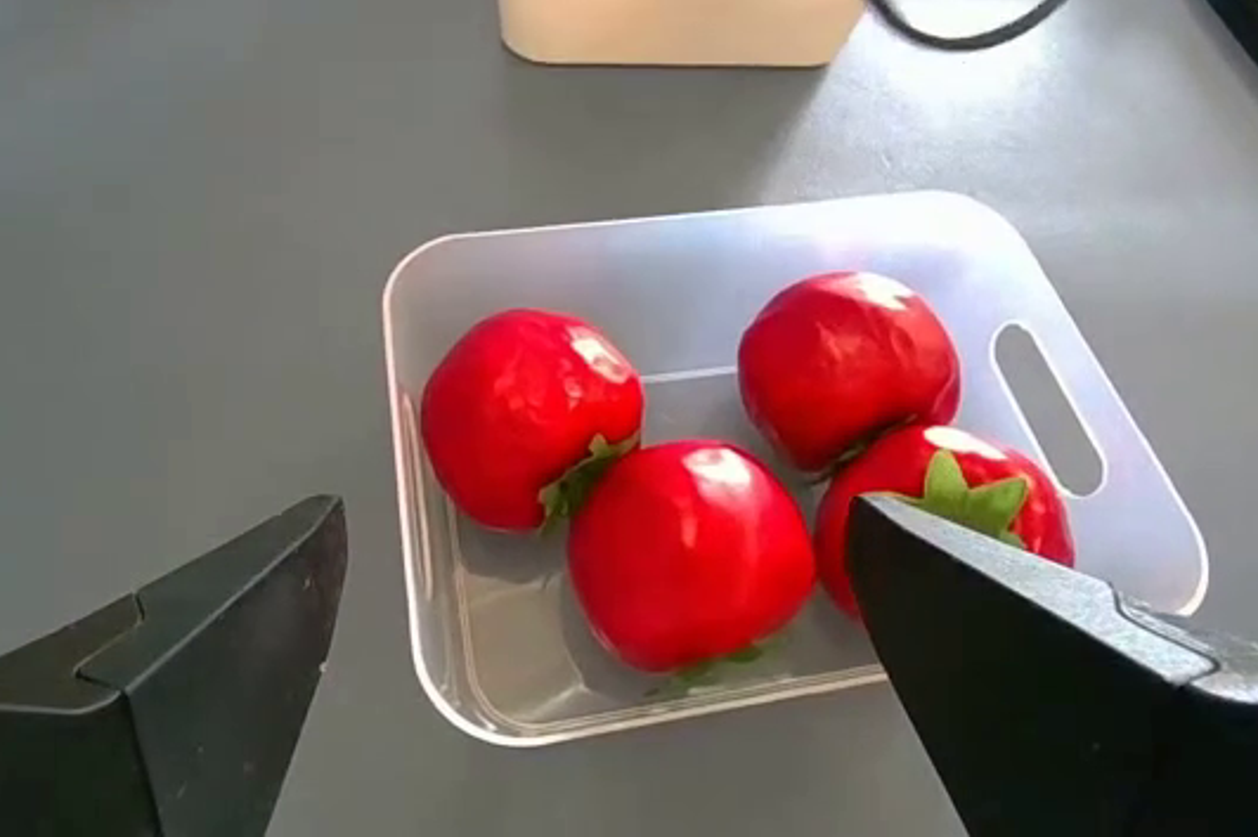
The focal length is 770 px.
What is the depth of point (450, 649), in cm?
24.6
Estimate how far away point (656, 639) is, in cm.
19.8
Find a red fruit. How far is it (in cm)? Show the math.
Pixel: (528, 412)
Edge pixels: (448, 493), (603, 338)
Span in pixels = √((603 − 448)² + (493 − 338)²) = 219 px
Actual span ≈ 6.6 cm
Distance from the camera = focal length × actual span / span in pixels = 770 × 6.6 / 219 = 23.2 cm
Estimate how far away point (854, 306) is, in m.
0.240
